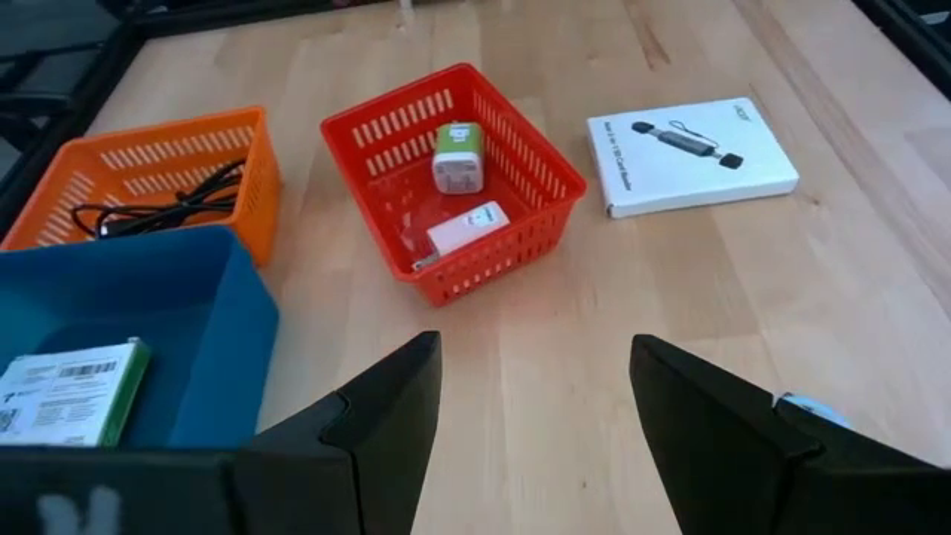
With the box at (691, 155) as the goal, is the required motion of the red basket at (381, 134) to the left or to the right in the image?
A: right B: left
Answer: A
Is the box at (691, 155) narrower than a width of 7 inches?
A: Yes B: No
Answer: A
